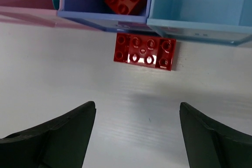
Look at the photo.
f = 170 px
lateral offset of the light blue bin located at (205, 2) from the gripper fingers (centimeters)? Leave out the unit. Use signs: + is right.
6.7
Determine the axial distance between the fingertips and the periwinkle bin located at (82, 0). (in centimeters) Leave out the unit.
7.9
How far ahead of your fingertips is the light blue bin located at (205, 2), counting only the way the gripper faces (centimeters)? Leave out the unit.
9.1
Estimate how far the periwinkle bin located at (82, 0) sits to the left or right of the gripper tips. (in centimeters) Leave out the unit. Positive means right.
-5.1
